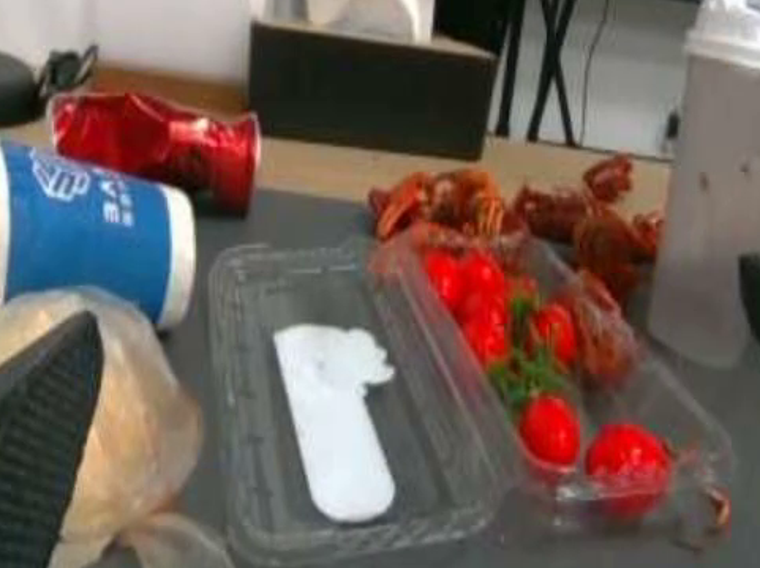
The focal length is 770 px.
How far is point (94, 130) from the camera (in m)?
0.492
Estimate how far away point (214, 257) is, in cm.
47.9
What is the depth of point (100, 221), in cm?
34.7
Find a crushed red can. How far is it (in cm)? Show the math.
Position in the image: (139, 134)
Edges: (53, 130), (257, 166)
Size in pixels = sqrt((257 - 53)^2 + (166 - 130)^2) = 207 px
Real size: about 13.0 cm
Depth = focal length * real size / size in pixels = 770 * 13.0 / 207 = 48.4 cm
